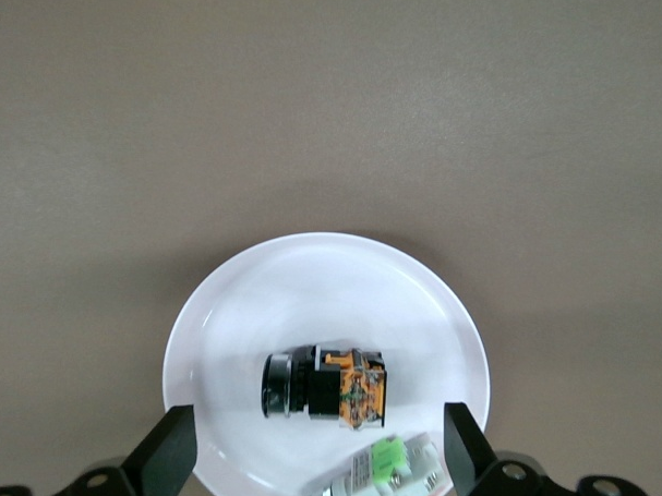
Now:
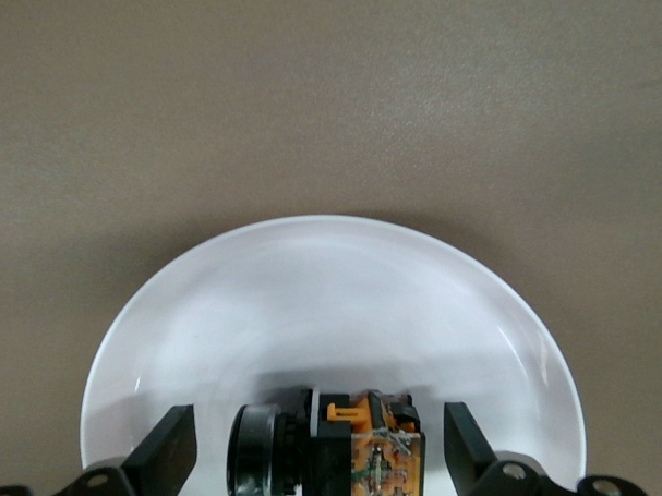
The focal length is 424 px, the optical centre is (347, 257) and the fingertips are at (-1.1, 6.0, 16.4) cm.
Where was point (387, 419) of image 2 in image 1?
[364, 363]
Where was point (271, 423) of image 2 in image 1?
[289, 366]
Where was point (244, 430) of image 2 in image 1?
[273, 367]
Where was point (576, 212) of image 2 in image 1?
[489, 234]
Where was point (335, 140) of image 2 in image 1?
[336, 183]
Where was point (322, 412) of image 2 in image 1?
[322, 358]
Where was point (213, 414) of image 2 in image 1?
[248, 363]
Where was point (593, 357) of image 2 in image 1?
[501, 330]
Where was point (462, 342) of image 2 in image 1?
[416, 318]
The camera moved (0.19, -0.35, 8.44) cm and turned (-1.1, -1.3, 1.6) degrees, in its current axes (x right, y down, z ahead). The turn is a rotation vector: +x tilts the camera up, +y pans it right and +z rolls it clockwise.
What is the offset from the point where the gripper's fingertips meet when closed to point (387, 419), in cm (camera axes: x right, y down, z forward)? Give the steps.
In image 1: (364, 363)
Lens distortion: small
Without the rotation = (364, 363) rotated by (1.1, 1.3, -1.6) degrees = (376, 354)
Shift in y = 354 - 419 = -65 px
Pixels from centre = 354 - 257 = 97 px
Depth = (focal length * move down - pixels from centre * move ahead) / shift = (424 * (-0.35) - 97 * 8.44) / (-65) = (-148.4 - 818.68) / (-65) = -967.08 / (-65) = 14.9 cm
Right of the camera = (x - centre x) * depth / focal length = (387 - 347) * 14.9 / 424 = 1.4 cm
Down from the camera = (y - centre y) * depth / focal length = (419 - 257) * 14.9 / 424 = 5.7 cm
Offset = (right, down, depth) - fingertips = (1.4, 5.7, 14.9) - (-1.1, 6.0, 16.4) = (2.5, -0.3, -1.5) cm
Would the fingertips close on that exact spot? maybe
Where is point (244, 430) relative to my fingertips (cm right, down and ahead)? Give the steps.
In image 1: (273, 367)
Lens distortion: small
Without the rotation = (273, 367) rotated by (1.1, 1.3, -1.6) degrees = (286, 360)
Shift in y = 360 - 430 = -70 px
Pixels from centre = 360 - 257 = 103 px
Depth = (focal length * move down - pixels from centre * move ahead) / shift = (424 * (-0.35) - 103 * 8.44) / (-70) = (-148.4 - 869.32) / (-70) = -1017.72 / (-70) = 14.5 cm
Right of the camera = (x - centre x) * depth / focal length = (244 - 347) * 14.5 / 424 = -3.5 cm
Down from the camera = (y - centre y) * depth / focal length = (430 - 257) * 14.5 / 424 = 5.9 cm
Offset = (right, down, depth) - fingertips = (-3.5, 5.9, 14.5) - (-1.1, 6.0, 16.4) = (-2.4, -0.1, -1.9) cm
Would the fingertips close on that exact spot? maybe
